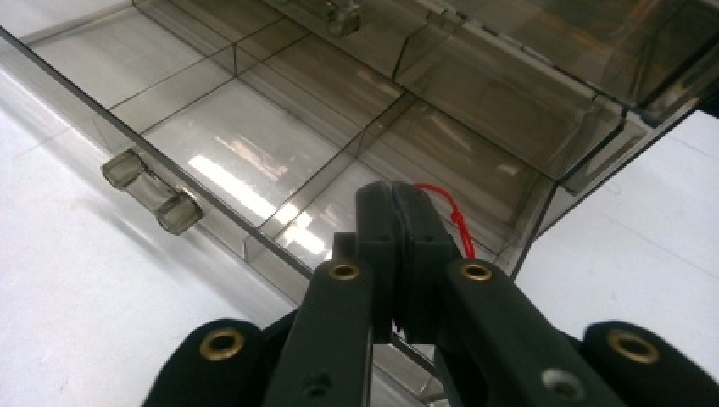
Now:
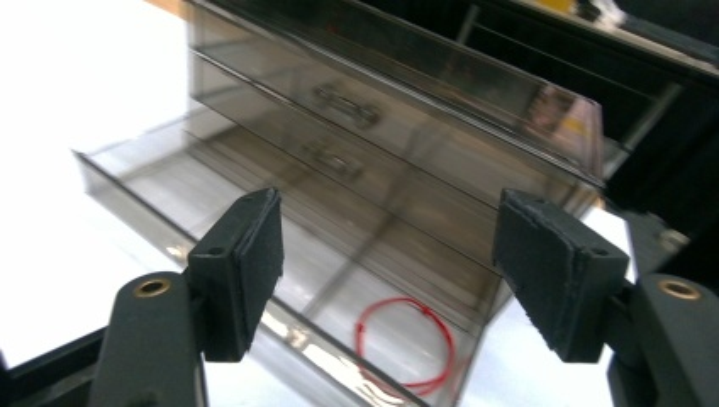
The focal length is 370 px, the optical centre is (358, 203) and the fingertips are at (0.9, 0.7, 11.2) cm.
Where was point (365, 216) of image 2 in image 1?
[371, 100]
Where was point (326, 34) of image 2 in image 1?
out of view
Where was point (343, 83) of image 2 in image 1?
out of view
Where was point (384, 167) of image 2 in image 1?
[391, 12]
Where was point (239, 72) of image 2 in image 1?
out of view
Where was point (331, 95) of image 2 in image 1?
out of view
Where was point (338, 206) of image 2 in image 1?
[337, 84]
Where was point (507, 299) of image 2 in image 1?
[563, 215]
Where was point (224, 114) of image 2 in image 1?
out of view
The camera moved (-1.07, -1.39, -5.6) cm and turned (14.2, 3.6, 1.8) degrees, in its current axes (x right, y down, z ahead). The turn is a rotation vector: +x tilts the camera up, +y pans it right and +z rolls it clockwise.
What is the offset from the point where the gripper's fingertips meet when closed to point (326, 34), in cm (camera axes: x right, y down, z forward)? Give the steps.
Same point in image 1: out of view, so can't triangulate
Estimated depth ≈ 28.4 cm
Right of the camera = (x - centre x) * depth / focal length = (326 - 358) * 28.4 / 370 = -2.5 cm
Down from the camera = (y - centre y) * depth / focal length = (34 - 203) * 28.4 / 370 = -13.0 cm
Offset = (right, down, depth) - fingertips = (-2.5, -13.0, 28.4) - (0.9, 0.7, 11.2) = (-3.4, -13.7, 17.2) cm
Is that point where the fingertips would close? no
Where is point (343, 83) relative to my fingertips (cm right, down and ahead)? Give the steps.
Same point in image 1: out of view, so can't triangulate
Estimated depth ≈ 18.3 cm
Right of the camera = (x - centre x) * depth / focal length = (343 - 358) * 18.3 / 370 = -0.7 cm
Down from the camera = (y - centre y) * depth / focal length = (83 - 203) * 18.3 / 370 = -5.9 cm
Offset = (right, down, depth) - fingertips = (-0.7, -5.9, 18.3) - (0.9, 0.7, 11.2) = (-1.6, -6.6, 7.1) cm
Is that point where the fingertips would close? no
